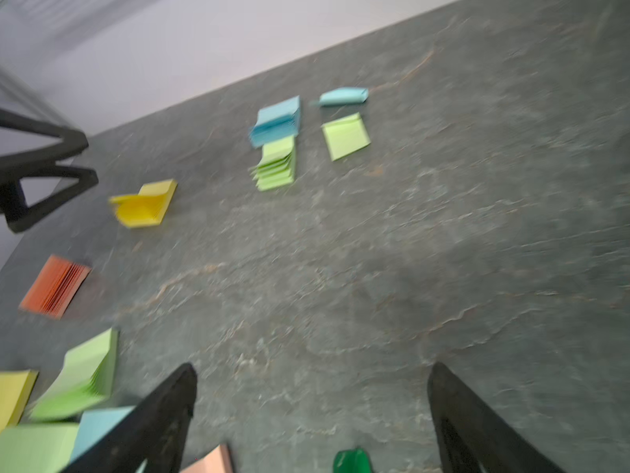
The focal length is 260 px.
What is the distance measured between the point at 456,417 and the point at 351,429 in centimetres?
16.5

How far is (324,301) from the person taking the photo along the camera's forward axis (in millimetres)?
269

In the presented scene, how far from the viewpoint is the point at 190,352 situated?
0.29 metres

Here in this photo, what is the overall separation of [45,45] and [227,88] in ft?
1.34

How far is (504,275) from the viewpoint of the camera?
0.23 meters

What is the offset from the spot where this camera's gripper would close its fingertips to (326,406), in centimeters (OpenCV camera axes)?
(1.1, 8.5, 13.1)

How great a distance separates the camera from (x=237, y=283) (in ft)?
1.03

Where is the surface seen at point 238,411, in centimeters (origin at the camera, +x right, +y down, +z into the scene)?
(-7.2, 15.2, 25.0)

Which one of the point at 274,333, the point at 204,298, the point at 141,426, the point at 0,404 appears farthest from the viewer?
the point at 0,404

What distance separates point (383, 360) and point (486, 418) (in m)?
0.17

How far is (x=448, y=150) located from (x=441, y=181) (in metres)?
0.04

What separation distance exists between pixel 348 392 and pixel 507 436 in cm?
17.9

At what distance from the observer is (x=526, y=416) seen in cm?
18.6

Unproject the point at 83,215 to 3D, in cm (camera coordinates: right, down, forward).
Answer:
(-46.3, -4.0, 51.7)

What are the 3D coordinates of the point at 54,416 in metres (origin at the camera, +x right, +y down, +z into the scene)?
(-0.304, 0.194, 0.305)

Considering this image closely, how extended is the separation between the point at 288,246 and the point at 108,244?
0.35m

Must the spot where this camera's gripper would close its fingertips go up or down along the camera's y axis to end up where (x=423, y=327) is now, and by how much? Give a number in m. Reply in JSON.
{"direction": "down", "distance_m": 0.023}

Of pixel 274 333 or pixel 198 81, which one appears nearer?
pixel 274 333

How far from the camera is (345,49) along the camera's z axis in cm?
46.0

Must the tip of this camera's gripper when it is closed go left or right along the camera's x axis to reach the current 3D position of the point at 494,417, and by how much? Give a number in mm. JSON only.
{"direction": "right", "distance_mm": 49}

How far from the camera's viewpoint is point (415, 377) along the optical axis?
0.22m

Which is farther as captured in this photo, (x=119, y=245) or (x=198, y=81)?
(x=198, y=81)

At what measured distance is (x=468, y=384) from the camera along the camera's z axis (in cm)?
20.3

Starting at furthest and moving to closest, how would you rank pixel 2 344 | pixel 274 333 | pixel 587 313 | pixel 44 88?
pixel 44 88, pixel 2 344, pixel 274 333, pixel 587 313

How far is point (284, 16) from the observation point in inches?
17.86

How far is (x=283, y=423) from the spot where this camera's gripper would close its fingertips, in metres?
0.17

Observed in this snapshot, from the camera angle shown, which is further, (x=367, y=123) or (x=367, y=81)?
(x=367, y=81)
